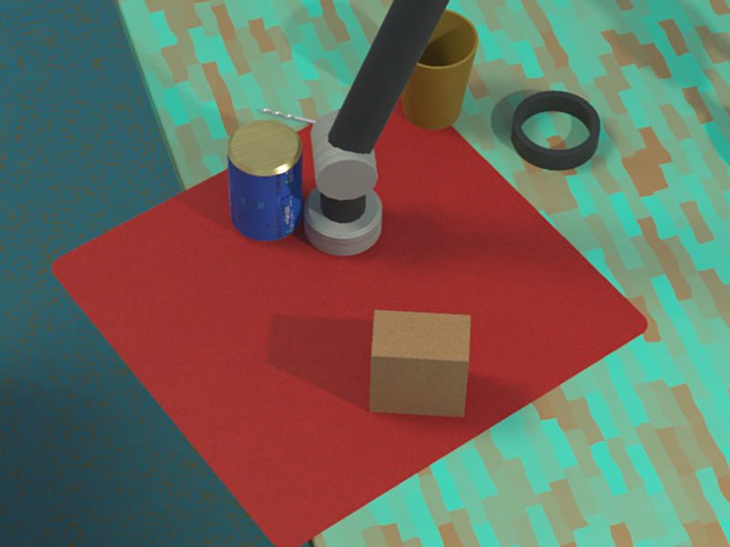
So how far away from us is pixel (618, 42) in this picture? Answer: 2.35 m.
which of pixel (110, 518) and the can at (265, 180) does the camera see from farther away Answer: Pixel (110, 518).
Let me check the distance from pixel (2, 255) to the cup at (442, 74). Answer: 1.13 m.
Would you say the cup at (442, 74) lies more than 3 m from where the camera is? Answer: Nope.
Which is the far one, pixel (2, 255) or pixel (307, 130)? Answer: Pixel (2, 255).
